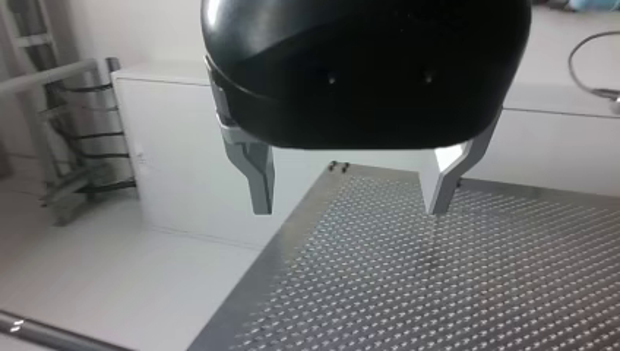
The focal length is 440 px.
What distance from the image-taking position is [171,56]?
6.115 feet

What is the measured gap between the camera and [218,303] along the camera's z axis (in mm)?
1641

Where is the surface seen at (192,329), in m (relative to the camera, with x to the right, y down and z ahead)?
(-0.422, 0.483, 1.532)

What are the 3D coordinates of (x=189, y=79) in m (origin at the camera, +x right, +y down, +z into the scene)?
(-0.457, -0.399, 1.619)

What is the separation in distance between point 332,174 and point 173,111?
0.970 metres

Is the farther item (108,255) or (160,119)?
(108,255)

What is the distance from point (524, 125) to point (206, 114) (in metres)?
1.071

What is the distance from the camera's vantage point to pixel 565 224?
773mm

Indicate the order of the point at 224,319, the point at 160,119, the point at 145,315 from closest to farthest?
the point at 224,319
the point at 145,315
the point at 160,119

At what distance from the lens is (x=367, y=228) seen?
0.766 m

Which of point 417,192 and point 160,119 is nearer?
point 417,192

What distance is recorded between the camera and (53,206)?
2101 mm

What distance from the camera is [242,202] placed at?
1792 millimetres

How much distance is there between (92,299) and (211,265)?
447 mm

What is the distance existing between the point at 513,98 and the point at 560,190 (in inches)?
21.41

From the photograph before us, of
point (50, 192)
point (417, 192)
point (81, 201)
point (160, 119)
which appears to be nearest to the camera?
point (417, 192)

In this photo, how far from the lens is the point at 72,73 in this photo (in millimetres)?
1940

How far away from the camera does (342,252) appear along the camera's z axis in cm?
70.4

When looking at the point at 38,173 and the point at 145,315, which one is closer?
the point at 145,315

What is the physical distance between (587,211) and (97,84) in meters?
2.011

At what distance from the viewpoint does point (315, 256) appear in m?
0.694

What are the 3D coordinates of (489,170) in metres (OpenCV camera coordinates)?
(0.537, -0.059, 1.374)

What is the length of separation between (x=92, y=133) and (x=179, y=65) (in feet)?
2.328
